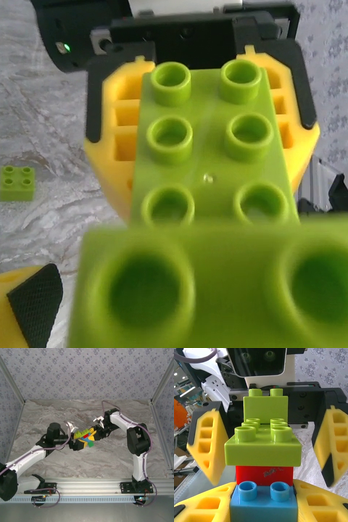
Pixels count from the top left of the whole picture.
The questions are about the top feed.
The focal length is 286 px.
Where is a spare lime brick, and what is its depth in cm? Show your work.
Position in the image: (16, 182)
Endpoints: (16, 167), (16, 200)
Size in pixels = 200 - 167 = 33 px
Physical size: about 3.6 cm
Distance from the camera = focal length * physical size / size in pixels = 286 * 3.6 / 33 = 31.2 cm
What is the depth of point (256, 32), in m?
0.112
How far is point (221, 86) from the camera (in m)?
0.064
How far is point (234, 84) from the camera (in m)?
0.062
